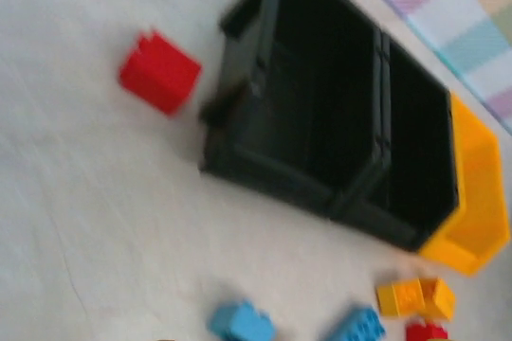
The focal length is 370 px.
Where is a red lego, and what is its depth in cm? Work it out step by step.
Position in the image: (158, 73)
Edges: (143, 98), (176, 47)
Size in the image = √((176 - 143)² + (98 - 47)²) = 61 px
Real size ≈ 4.0 cm
Distance from the camera = focal length · real size / size in the image = 370 · 4.0 / 61 = 24.3 cm
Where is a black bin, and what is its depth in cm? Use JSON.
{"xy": [294, 116], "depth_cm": 34.8}
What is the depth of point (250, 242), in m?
0.289
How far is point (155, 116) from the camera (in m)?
0.259
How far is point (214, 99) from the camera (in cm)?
25.2
